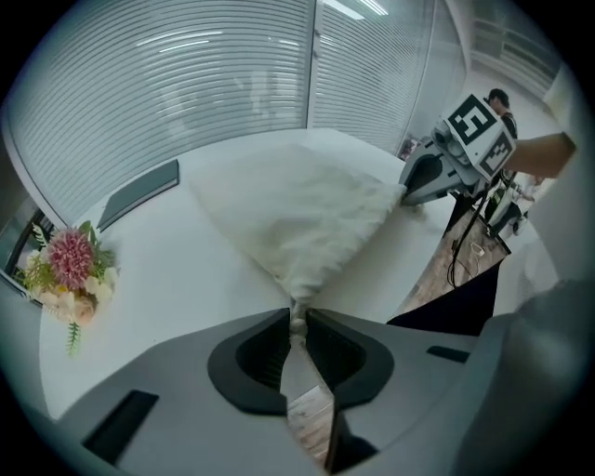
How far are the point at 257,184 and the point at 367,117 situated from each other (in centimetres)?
90.8

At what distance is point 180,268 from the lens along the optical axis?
12.3 centimetres

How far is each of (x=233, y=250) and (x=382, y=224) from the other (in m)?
0.193

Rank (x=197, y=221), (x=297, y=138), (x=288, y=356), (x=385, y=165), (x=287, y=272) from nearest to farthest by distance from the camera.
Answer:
(x=288, y=356) → (x=287, y=272) → (x=197, y=221) → (x=385, y=165) → (x=297, y=138)

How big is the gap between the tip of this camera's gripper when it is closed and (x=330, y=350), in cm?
4.5

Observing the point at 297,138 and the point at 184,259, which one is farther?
the point at 297,138

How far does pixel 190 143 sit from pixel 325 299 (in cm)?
57.9

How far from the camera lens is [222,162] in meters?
0.276

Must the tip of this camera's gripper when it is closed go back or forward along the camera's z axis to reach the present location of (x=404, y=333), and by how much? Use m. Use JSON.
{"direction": "back", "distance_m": 0.060}

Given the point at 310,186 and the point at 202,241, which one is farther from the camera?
the point at 310,186

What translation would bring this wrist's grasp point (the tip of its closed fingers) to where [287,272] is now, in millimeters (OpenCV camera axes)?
(-17, -22, 17)

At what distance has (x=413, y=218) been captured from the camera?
0.639 feet

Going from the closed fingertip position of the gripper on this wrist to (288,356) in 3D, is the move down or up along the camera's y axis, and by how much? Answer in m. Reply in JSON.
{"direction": "down", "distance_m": 0.038}

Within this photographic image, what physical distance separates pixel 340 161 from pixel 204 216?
0.306 m

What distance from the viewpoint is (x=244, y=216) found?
0.167 m

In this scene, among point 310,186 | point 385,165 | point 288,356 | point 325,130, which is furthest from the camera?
point 325,130

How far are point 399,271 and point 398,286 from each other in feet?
0.062

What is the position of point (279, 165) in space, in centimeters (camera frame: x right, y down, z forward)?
(-3.5, -14.4, 25.6)

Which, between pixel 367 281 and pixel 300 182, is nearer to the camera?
pixel 367 281

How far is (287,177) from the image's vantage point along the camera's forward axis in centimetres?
22.6

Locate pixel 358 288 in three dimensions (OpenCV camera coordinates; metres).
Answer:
(0.059, 0.048, 0.125)

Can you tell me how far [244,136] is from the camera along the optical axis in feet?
1.376

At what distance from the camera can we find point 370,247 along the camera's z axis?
0.507ft

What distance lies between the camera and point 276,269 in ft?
0.433

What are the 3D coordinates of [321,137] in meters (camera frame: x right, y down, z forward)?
(0.088, -0.372, 0.442)

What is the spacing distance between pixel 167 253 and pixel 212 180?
156mm

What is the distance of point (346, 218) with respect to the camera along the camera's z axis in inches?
6.31
